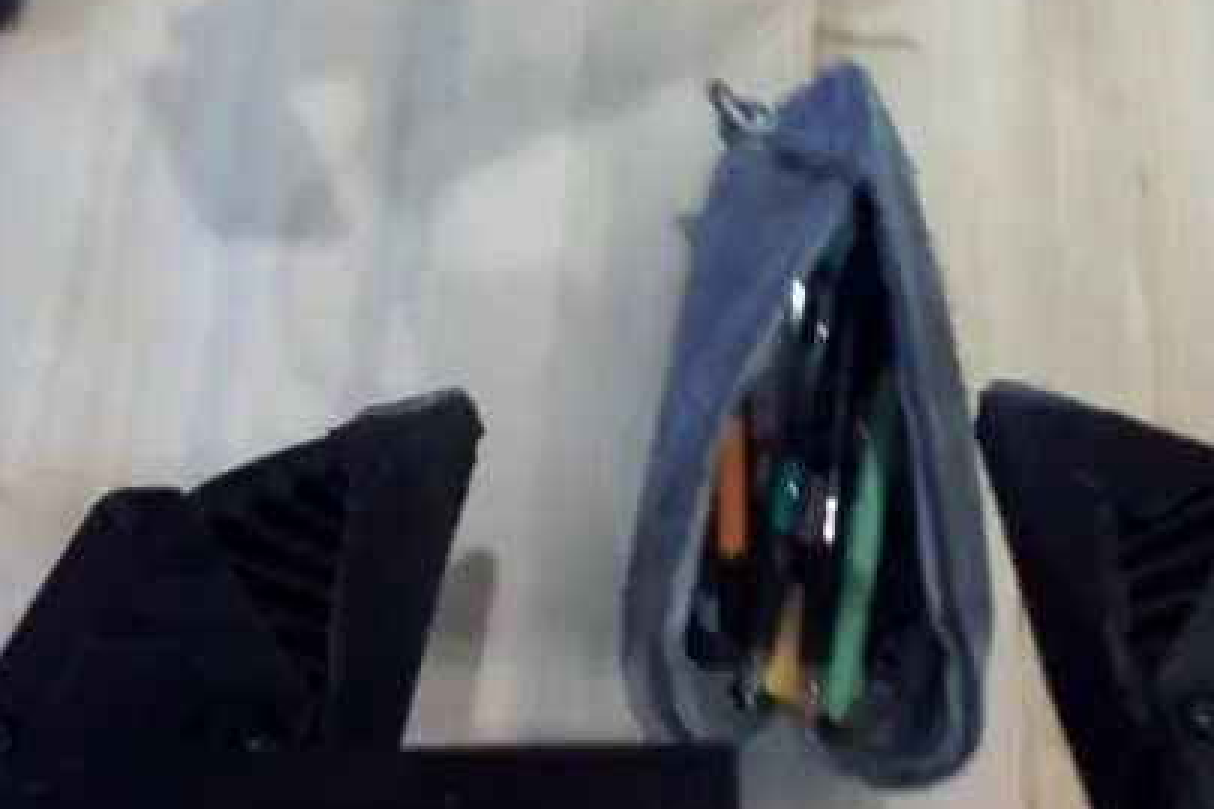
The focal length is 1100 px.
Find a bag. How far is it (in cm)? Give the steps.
Pixel: (806, 464)
Edge pixels: (806, 82), (806, 717)
Size in the image = 717 - 82 = 635 px
Actual size ≈ 21.5 cm
Distance = focal length * actual size / size in the image = 1100 * 21.5 / 635 = 37.2 cm
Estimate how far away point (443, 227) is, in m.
0.400
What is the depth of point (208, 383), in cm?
37.2
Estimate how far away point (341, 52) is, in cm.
40.8
